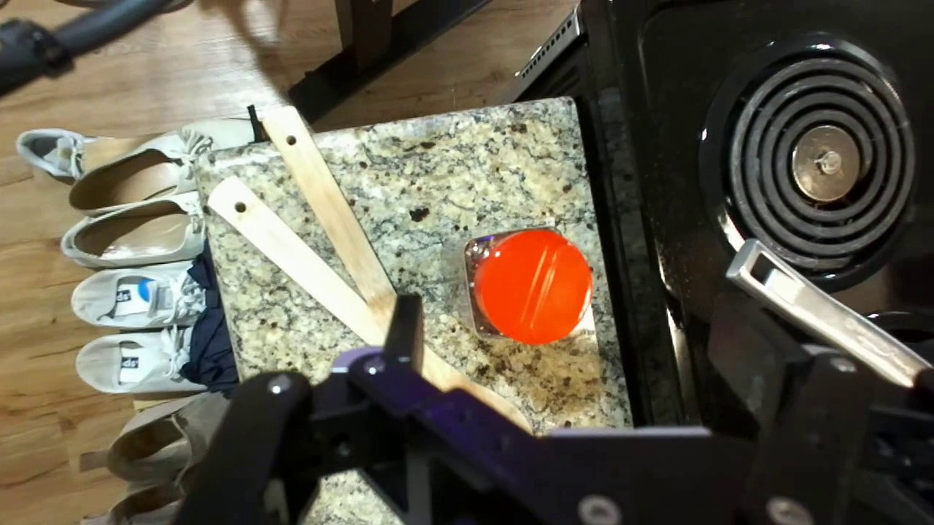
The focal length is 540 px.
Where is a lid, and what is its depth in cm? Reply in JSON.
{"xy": [533, 287], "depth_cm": 25.4}
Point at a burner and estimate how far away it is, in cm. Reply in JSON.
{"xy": [827, 162], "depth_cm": 37.3}
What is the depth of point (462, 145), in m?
0.40
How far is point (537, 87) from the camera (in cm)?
51.2
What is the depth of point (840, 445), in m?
0.09
